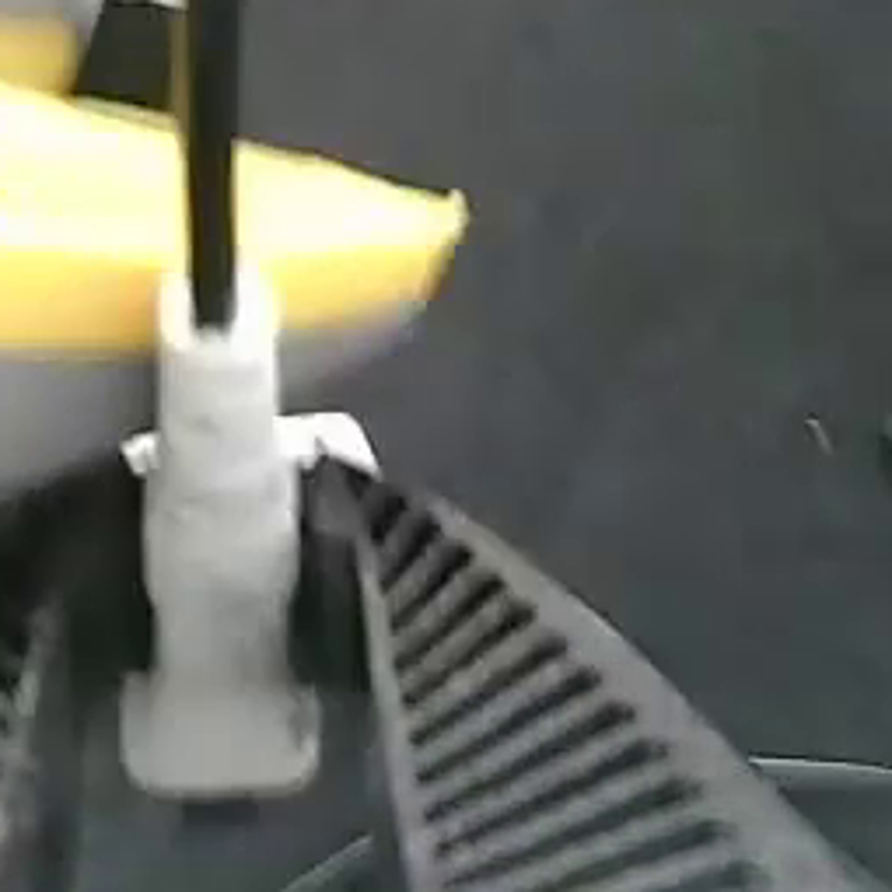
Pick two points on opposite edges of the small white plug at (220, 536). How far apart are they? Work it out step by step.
True size: about 1.1 cm
Edge pixels: (145, 536), (299, 536)
Size in the image = 299 - 145 = 154 px
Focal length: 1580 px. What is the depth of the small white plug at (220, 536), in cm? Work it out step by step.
Depth = focal length * true size / size in the image = 1580 * 1.1 / 154 = 11.3 cm
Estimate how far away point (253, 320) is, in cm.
10.2
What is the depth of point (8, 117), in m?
0.10
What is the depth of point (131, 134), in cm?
11.2
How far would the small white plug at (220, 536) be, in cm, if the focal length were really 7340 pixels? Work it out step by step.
Depth = focal length * true size / size in the image = 7340 * 1.1 / 154 = 52.4 cm
